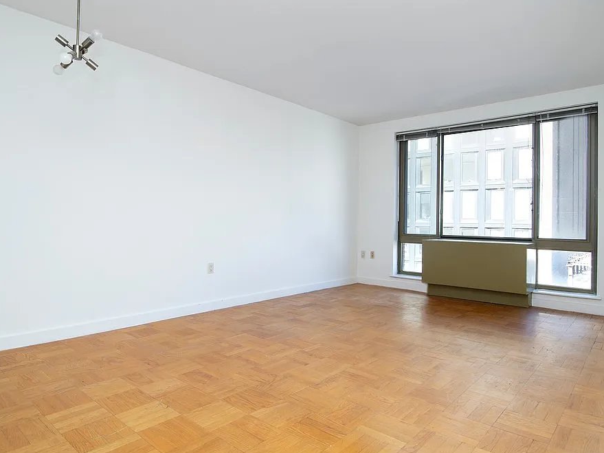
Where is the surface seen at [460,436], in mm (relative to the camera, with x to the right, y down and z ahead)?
(737, 979, 1913)

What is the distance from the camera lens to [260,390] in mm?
2423

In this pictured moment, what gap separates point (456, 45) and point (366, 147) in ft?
10.2

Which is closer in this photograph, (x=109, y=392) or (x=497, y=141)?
(x=109, y=392)

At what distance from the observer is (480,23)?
328 centimetres

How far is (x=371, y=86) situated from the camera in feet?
15.9

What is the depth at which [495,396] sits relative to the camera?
7.78 feet

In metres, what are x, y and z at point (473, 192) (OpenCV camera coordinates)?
(2.36, -0.47, 5.74)

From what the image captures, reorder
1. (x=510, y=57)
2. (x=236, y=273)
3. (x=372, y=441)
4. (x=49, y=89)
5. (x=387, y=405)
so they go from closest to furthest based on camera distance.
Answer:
(x=372, y=441) → (x=387, y=405) → (x=49, y=89) → (x=510, y=57) → (x=236, y=273)

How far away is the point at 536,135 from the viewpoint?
514 cm

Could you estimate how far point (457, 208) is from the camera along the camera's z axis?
19.4 feet

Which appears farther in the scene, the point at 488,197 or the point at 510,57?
the point at 488,197

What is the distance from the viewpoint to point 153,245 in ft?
13.3

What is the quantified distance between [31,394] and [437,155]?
552 centimetres

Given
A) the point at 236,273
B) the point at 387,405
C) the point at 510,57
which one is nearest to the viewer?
the point at 387,405

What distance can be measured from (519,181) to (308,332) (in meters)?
3.51

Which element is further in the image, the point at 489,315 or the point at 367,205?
the point at 367,205

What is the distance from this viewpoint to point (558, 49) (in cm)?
375

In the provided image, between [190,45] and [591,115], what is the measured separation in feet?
14.6

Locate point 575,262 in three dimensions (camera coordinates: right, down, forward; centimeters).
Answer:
(325, 43, 494)

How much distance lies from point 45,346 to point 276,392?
204 centimetres

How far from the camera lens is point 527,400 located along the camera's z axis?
2.32 m

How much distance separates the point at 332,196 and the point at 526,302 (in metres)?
2.96
